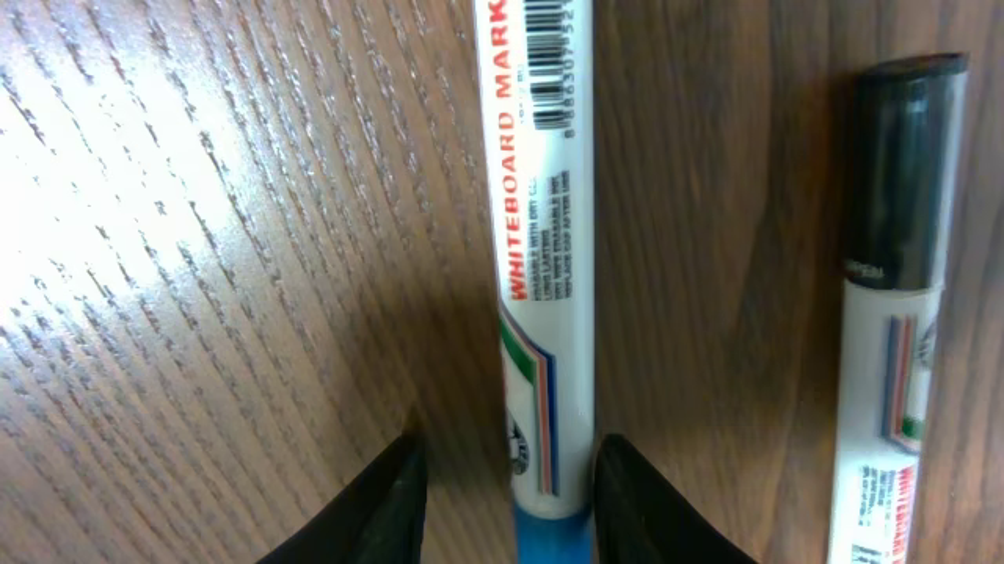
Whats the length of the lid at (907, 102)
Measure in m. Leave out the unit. 0.040
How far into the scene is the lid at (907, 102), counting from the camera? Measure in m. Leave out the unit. 0.080
